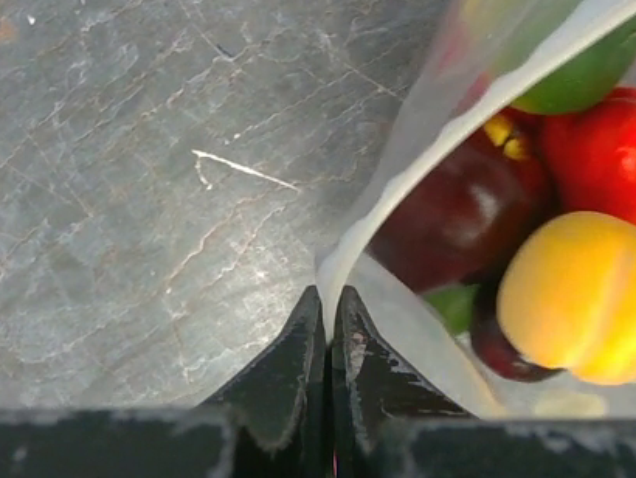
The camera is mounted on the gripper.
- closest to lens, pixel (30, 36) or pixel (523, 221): pixel (523, 221)
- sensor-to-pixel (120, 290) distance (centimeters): 38
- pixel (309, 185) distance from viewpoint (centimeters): 36
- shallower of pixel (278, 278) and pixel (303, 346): pixel (303, 346)
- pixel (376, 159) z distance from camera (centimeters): 36
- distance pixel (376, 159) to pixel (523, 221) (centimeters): 14
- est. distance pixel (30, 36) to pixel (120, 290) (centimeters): 16
